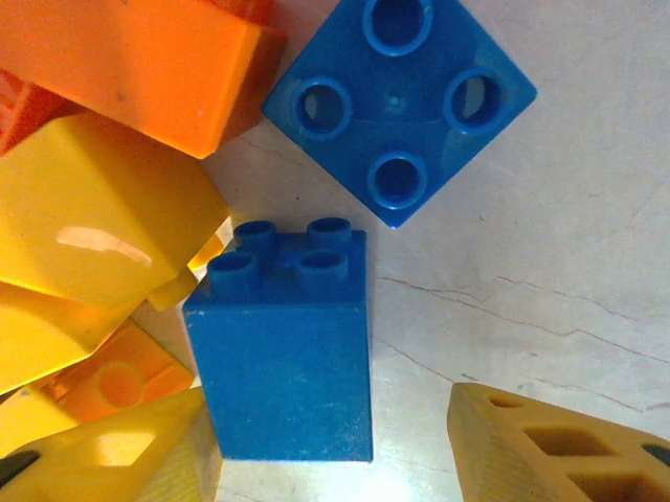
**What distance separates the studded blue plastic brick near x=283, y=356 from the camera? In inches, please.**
That's 2.8 inches.

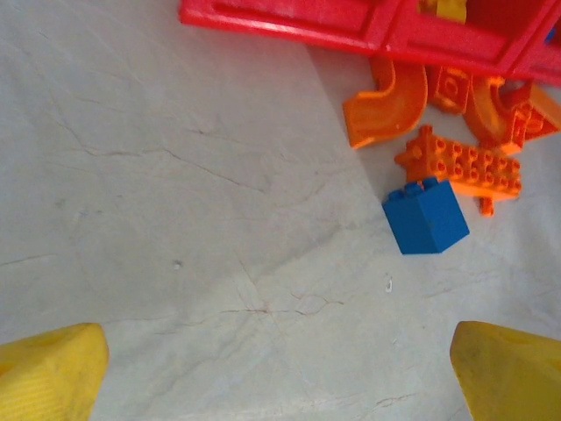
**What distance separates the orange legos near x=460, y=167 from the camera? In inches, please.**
That's 9.3 inches.

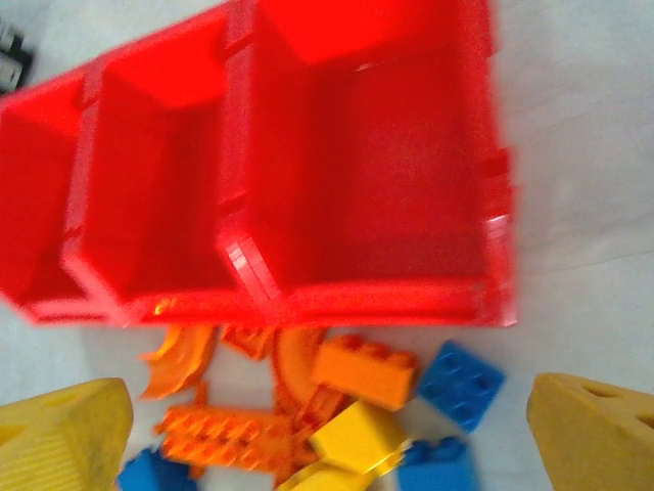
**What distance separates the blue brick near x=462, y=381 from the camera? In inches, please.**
That's 7.5 inches.

